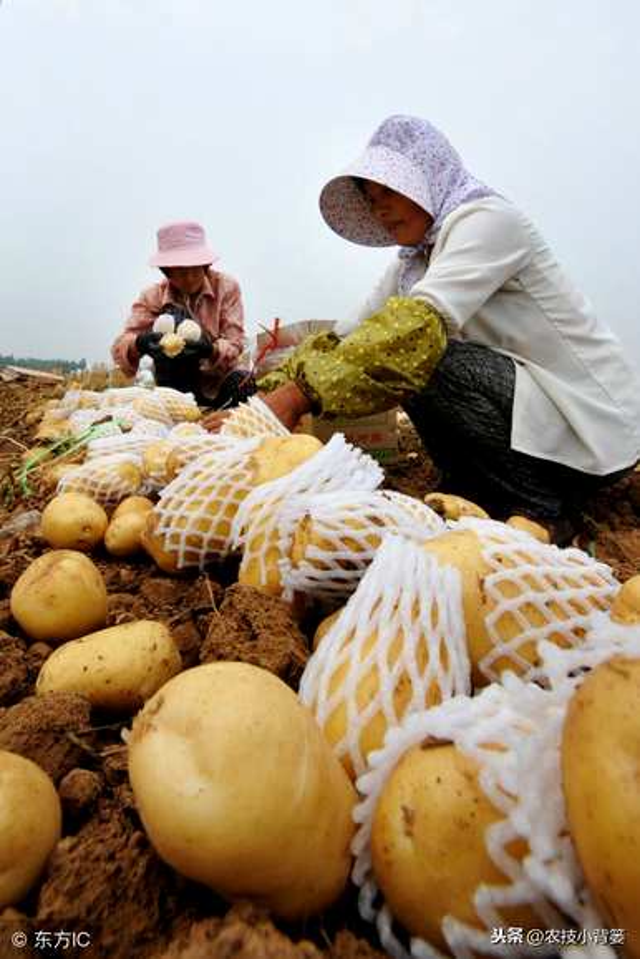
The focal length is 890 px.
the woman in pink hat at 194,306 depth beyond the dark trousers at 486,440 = 6 ft.
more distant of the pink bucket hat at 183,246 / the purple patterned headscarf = The pink bucket hat.
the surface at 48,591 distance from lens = 5 ft.
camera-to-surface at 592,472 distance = 8 ft.
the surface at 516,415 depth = 8 ft.
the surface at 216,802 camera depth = 3 ft.
